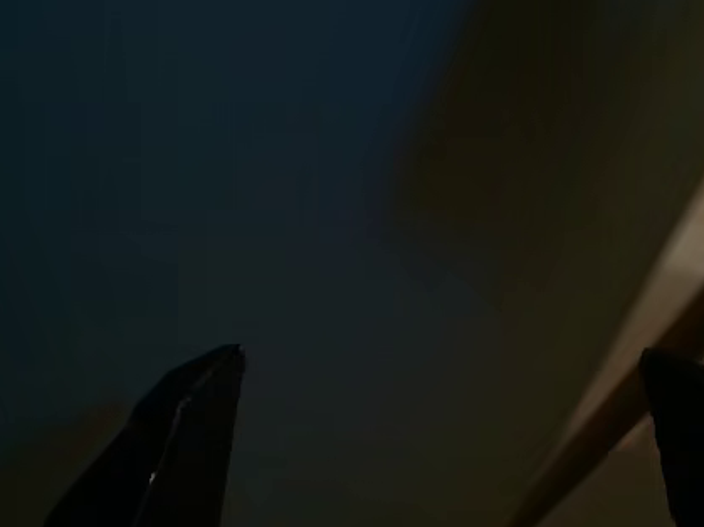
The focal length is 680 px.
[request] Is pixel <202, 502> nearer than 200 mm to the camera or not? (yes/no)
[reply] yes
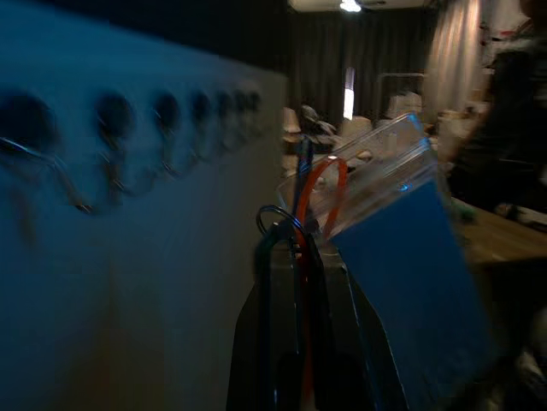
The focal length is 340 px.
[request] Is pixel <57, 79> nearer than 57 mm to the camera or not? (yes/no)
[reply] no
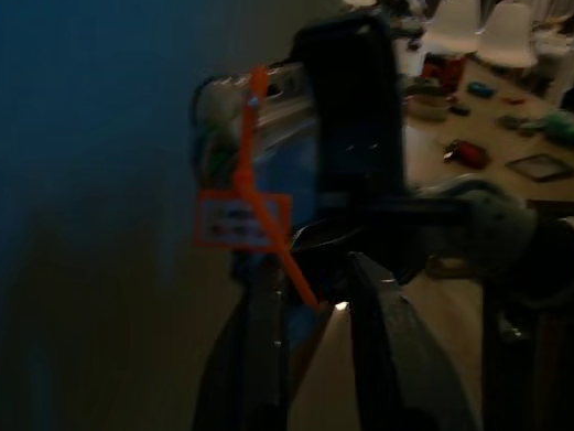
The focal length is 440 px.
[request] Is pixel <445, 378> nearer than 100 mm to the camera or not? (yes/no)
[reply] yes
